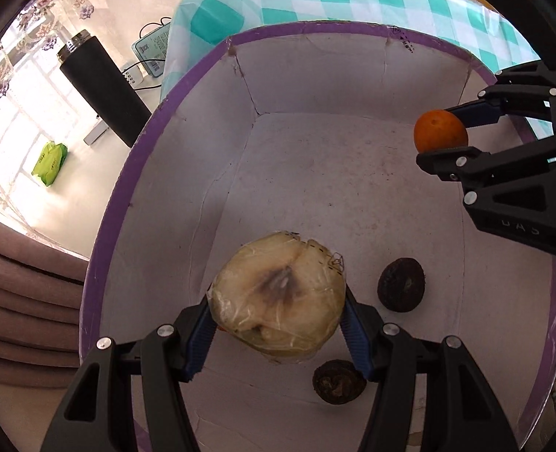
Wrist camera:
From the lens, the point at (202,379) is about 0.164 meters away.
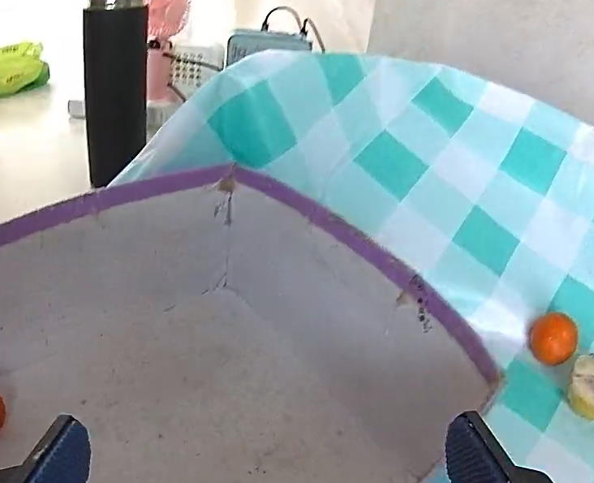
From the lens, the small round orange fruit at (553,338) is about 0.379 meters away.
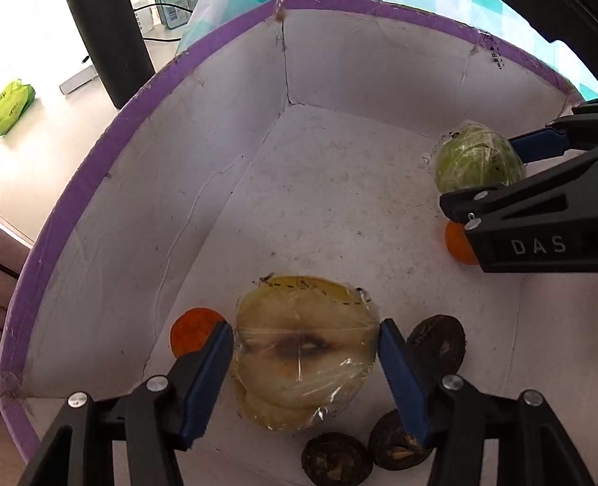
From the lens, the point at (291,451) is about 0.144 meters away.
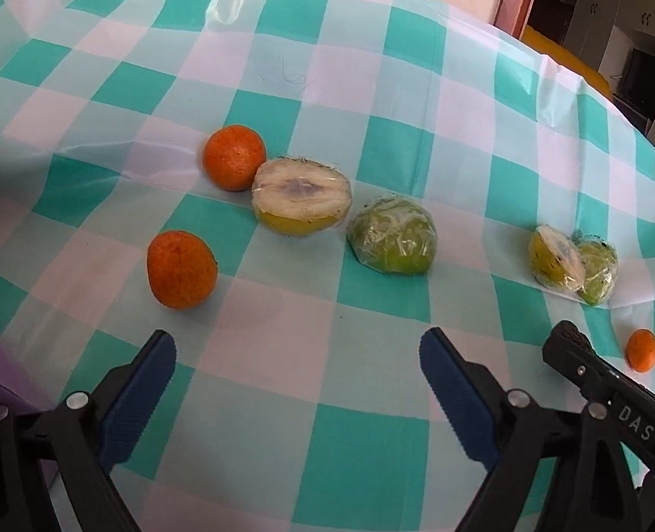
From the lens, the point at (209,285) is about 0.142 meters away.
